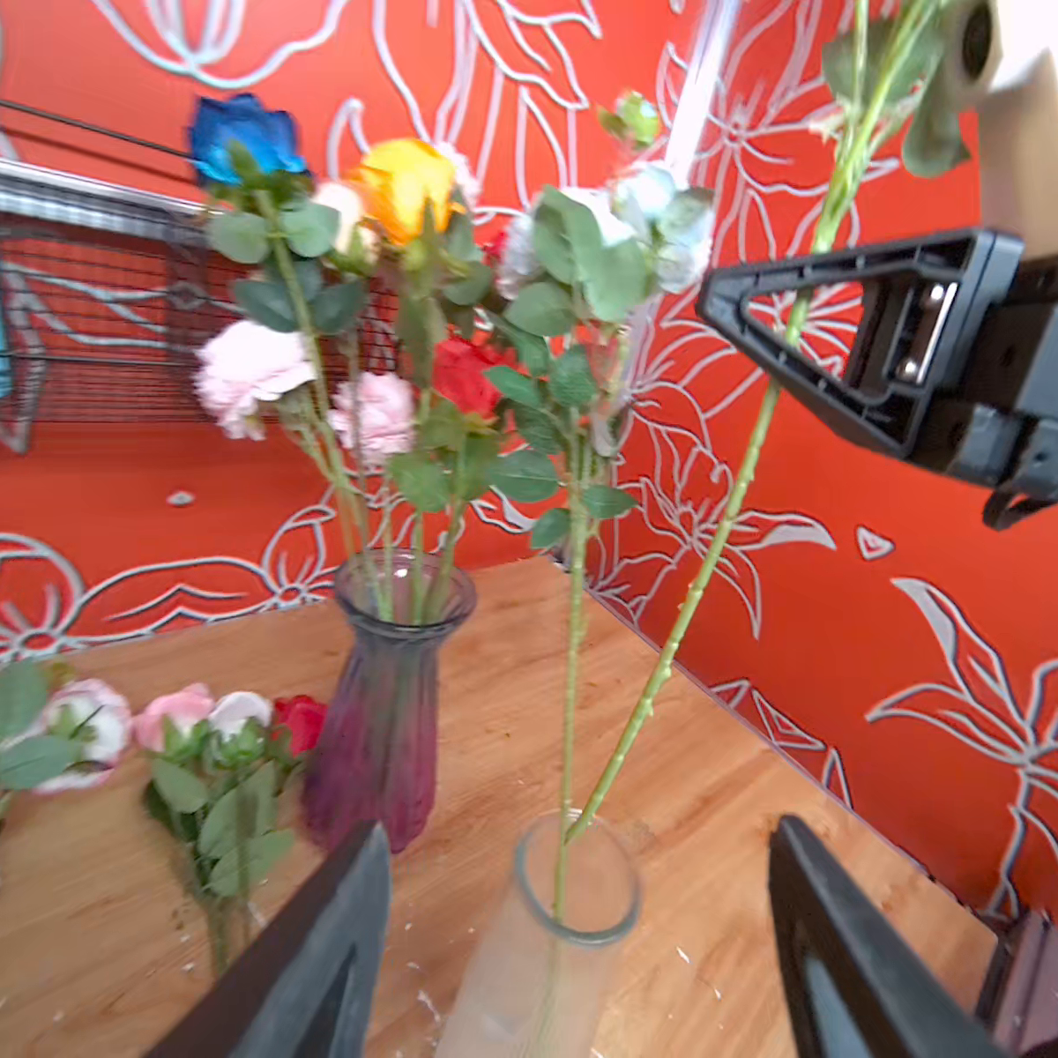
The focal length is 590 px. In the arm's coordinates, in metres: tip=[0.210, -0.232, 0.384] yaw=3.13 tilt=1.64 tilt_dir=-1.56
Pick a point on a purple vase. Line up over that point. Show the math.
Purple vase: at (376, 755)
Where the gripper would land: below the picture
Error right in the picture: about -0.074 m
Error up in the picture: about 0.276 m
Picture right, in the arm's axes = (cos(yaw), sin(yaw)) = (cos(3.13), sin(3.13)) = (-1.000, 0.012)
Picture up, in the arm's axes = (-sin(yaw), cos(yaw)) = (-0.012, -1.000)
Move = error right * picture right + error up * picture up = -0.074 * (-1.000, 0.012) + 0.276 * (-0.012, -1.000) = (0.071, -0.277) m
Goal = tip + move = (0.210, -0.232) + (0.071, -0.277) = (0.281, -0.509) m
Length of the move = sqrt(0.071^2 + (-0.277)^2) = 0.286 m
Lined up before the move (within 0.02 m)? 0.286 >= 0.02, so no
